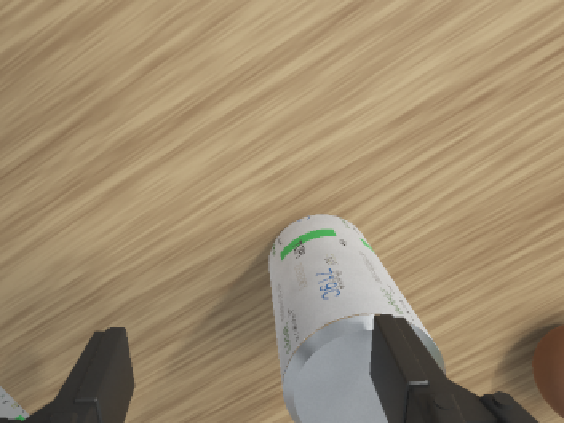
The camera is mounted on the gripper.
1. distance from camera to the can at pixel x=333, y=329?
About 16.9 cm.
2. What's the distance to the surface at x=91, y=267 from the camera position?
It's about 28.1 cm away.
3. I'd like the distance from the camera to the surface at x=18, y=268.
Depth: 27.8 cm.
